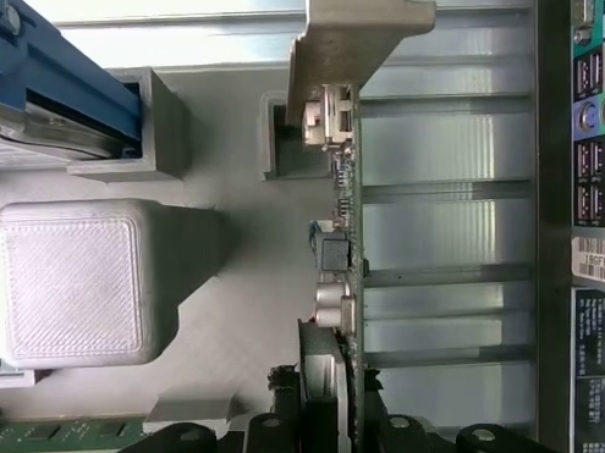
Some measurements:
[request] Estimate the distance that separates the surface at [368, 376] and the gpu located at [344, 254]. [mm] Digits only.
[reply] 36
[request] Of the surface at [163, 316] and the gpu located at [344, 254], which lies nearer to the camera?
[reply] surface at [163, 316]
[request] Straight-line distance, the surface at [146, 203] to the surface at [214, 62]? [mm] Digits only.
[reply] 156
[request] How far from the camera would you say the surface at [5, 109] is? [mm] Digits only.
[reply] 102
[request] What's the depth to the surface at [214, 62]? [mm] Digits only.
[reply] 223
